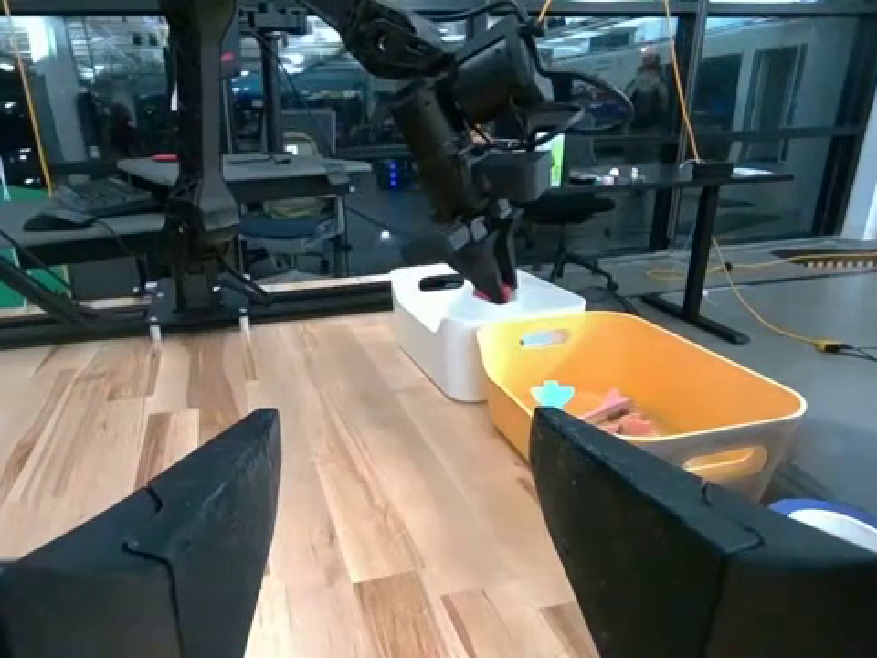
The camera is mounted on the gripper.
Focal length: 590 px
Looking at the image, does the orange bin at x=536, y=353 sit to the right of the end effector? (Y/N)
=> Y
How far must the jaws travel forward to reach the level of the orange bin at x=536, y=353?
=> Depth-wise, along the approach, the orange bin at x=536, y=353 lies in front of the fingers by 37.2 cm.
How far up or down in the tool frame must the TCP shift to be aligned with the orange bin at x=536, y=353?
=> In the gripper frame, the vertical correction needed to align with the orange bin at x=536, y=353 is 14.3 cm down.
